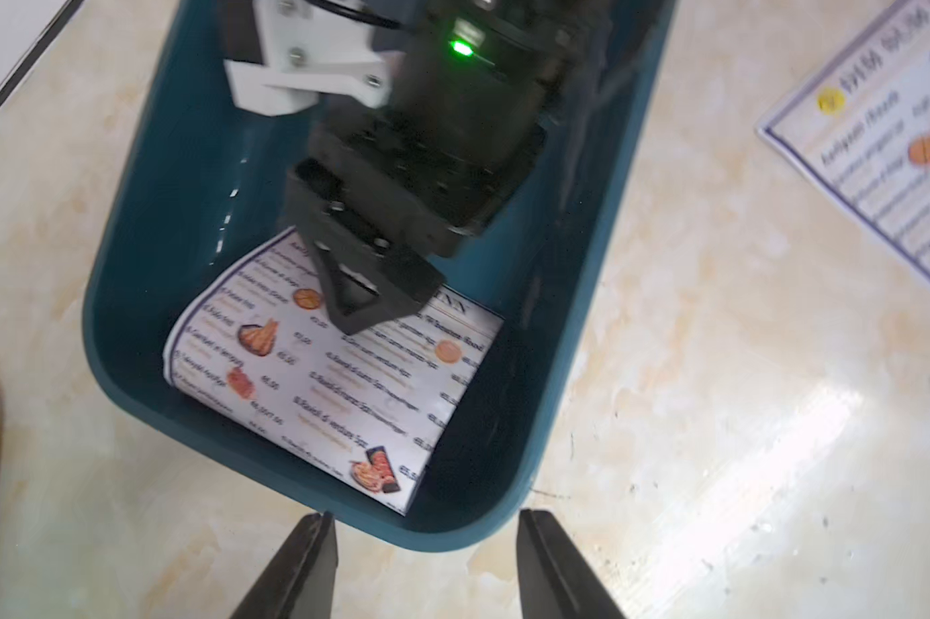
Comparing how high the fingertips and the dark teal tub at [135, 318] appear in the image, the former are lower.
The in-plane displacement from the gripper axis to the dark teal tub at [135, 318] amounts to 15.9 cm to the left and 3.9 cm down.
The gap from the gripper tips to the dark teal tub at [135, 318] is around 22.7 cm.
